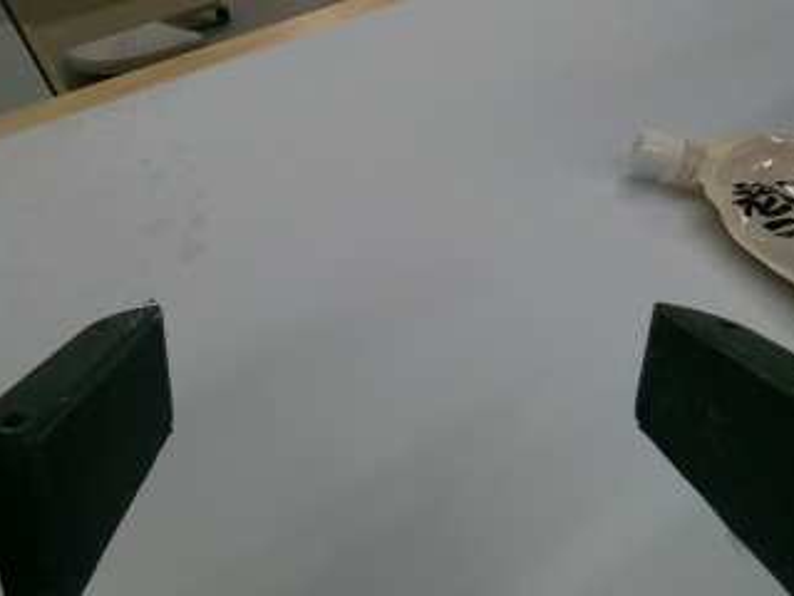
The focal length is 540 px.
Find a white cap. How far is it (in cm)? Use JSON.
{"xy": [656, 155], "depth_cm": 22.9}
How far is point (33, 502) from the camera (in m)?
0.061
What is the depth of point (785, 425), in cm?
6.7
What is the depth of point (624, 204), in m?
0.235
